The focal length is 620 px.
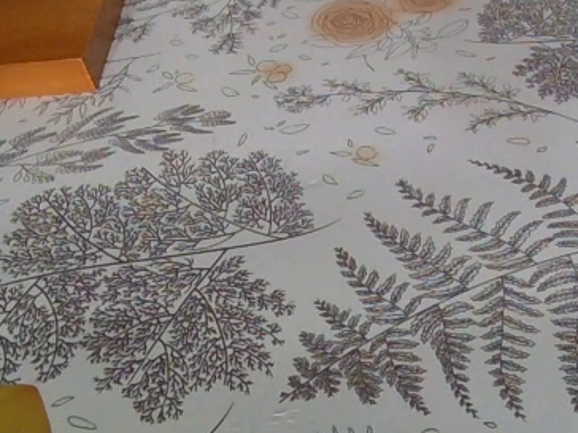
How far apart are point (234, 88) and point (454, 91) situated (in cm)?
9.5

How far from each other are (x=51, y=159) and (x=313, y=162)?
0.104 meters

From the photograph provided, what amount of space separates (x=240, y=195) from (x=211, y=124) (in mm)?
43

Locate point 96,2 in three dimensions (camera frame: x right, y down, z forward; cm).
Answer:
(-9.2, -10.3, 29.8)

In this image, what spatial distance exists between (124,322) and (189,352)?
0.080 ft

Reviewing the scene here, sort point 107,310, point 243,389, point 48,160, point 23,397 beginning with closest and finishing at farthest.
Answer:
point 23,397 < point 243,389 < point 107,310 < point 48,160

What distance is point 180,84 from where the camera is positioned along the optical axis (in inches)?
10.80

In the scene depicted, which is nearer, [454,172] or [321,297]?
[321,297]

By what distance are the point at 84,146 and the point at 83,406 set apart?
0.111 m

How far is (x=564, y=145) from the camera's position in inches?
8.90

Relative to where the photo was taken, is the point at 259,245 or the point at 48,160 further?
the point at 48,160

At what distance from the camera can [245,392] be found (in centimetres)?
17.8

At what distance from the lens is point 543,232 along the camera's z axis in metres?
0.201

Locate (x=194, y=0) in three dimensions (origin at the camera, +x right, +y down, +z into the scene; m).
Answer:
(-0.049, -0.112, 0.319)

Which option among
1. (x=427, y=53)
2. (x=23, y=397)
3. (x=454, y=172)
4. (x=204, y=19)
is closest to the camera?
(x=23, y=397)

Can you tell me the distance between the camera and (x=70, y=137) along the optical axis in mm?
258

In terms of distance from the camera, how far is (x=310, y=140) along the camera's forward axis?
243 mm

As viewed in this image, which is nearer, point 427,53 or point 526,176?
point 526,176

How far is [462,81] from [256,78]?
0.294ft

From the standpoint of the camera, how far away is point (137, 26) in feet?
1.015

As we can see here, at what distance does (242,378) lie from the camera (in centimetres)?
18.1

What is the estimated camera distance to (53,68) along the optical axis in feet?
0.882

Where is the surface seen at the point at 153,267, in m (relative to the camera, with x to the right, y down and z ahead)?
(-0.044, 0.017, 0.210)
